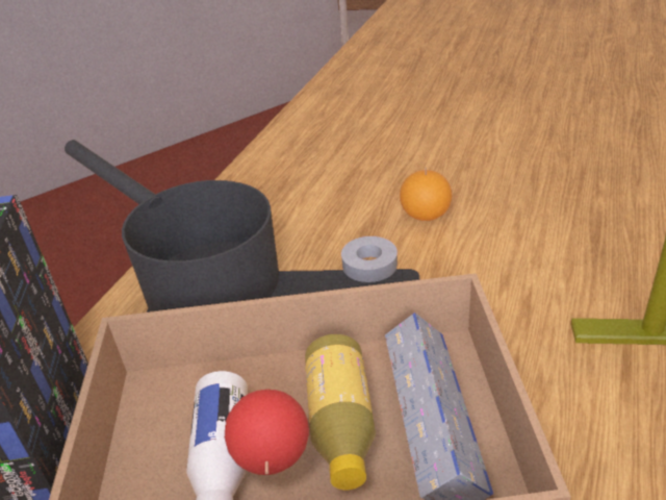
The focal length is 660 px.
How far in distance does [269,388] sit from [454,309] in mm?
208

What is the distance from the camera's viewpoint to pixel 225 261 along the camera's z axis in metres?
0.710

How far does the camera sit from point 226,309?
666 mm

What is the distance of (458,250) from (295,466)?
36.4 centimetres

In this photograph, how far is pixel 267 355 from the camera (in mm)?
706

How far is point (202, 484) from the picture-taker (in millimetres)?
540

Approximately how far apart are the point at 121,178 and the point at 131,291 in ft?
0.464

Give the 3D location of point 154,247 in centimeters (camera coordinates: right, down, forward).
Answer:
(-22.3, -0.3, 83.4)

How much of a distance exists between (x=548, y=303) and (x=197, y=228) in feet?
1.472

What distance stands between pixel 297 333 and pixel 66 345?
0.741 feet

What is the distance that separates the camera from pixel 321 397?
0.585 metres

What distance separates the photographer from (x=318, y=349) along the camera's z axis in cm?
63.1

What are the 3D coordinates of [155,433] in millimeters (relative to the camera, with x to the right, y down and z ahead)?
(-169, 175, 635)

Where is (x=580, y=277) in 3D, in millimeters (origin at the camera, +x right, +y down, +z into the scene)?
(293, 33, 772)

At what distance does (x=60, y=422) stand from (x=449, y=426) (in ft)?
1.150

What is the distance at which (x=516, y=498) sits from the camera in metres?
0.468

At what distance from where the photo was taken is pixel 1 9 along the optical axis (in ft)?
8.364

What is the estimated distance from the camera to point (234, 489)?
55.0 cm
